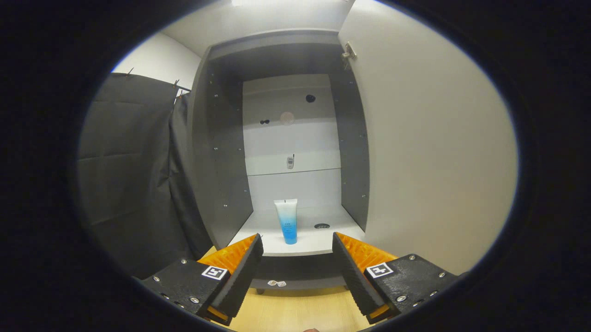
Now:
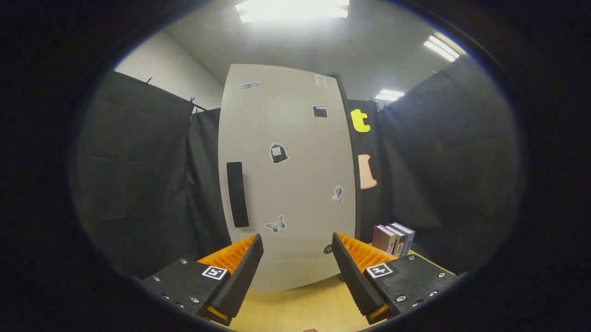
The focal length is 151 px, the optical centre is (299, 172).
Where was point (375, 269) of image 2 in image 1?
on the gripper
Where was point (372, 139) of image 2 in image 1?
hidden
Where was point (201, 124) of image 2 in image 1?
[185, 106]
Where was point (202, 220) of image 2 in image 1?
[189, 213]
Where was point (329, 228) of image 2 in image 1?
hidden
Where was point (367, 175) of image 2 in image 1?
hidden
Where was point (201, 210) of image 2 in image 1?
[187, 203]
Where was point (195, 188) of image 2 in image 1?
[179, 177]
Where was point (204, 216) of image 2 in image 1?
[191, 208]
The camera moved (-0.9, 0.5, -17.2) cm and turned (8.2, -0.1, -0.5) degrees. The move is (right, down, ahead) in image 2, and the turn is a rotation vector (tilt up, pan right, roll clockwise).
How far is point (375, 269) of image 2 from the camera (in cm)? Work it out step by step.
Match in image 1: it moves with the camera, so can't triangulate
Depth ≈ 6.1 cm
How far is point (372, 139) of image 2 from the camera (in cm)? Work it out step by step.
Match in image 1: hidden, so can't triangulate
Depth ≈ 114.6 cm
